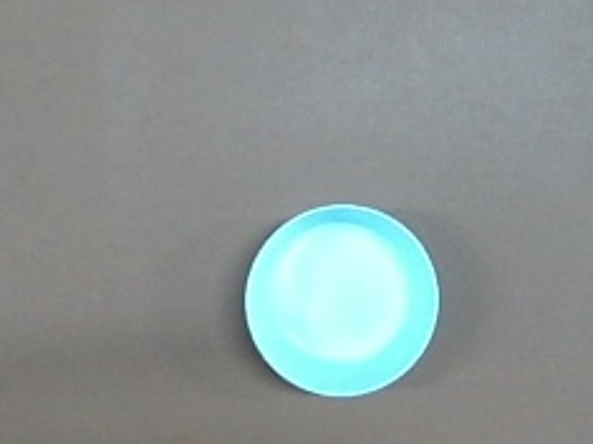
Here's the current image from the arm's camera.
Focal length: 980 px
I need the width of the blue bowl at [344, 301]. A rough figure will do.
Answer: ~5 inches
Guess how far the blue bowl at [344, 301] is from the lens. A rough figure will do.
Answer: ~25 inches
